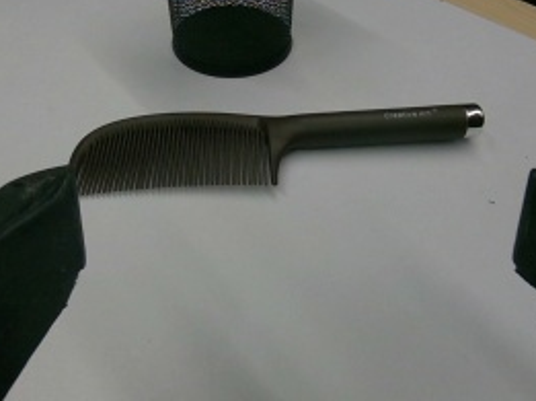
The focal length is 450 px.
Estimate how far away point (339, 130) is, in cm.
23.3
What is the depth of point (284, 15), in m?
0.28
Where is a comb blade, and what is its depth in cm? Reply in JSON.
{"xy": [175, 149], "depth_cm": 23.2}
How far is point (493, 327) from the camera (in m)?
0.18
